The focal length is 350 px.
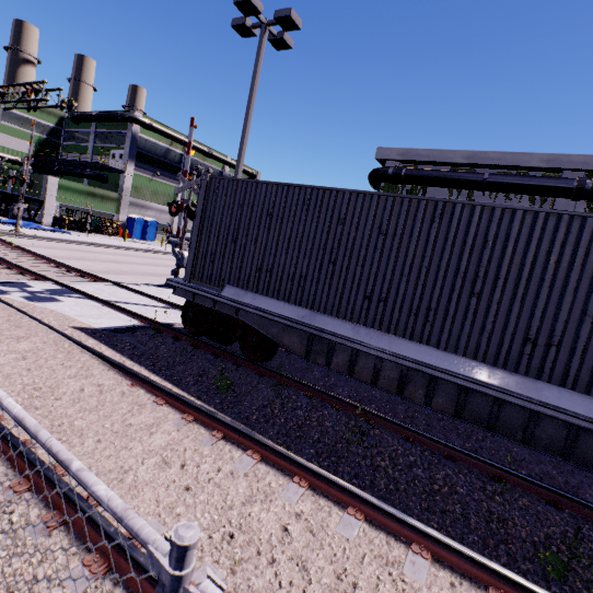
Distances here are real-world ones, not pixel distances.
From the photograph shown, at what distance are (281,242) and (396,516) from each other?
5.10 m

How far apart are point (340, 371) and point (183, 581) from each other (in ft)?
19.0

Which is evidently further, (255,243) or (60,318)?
(60,318)

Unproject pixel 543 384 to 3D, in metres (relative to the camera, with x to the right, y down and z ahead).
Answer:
(3.46, 1.23, 4.86)

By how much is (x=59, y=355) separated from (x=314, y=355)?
184 inches

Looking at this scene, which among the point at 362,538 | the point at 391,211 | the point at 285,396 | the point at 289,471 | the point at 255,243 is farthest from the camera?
the point at 255,243

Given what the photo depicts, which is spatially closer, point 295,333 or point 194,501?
point 194,501

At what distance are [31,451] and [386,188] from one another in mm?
23425

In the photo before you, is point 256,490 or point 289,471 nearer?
point 256,490

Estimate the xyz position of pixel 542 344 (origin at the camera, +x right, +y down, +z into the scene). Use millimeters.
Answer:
(3500, 674, 4934)

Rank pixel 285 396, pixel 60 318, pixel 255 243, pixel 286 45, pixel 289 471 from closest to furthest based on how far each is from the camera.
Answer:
1. pixel 289 471
2. pixel 285 396
3. pixel 255 243
4. pixel 60 318
5. pixel 286 45

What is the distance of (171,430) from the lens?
16.2 ft

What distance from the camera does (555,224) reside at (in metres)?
4.83

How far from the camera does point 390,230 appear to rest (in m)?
6.07

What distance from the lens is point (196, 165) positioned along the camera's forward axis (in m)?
39.9

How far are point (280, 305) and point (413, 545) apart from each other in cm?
448

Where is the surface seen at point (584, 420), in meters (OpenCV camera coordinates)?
(3.74, 1.61, 4.51)

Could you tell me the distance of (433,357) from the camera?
5564 millimetres

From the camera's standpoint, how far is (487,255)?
5.25 metres

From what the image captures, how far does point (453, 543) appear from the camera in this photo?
360 cm

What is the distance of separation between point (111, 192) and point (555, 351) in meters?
47.0

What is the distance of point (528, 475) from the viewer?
18.8 feet

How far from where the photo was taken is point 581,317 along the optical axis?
184 inches
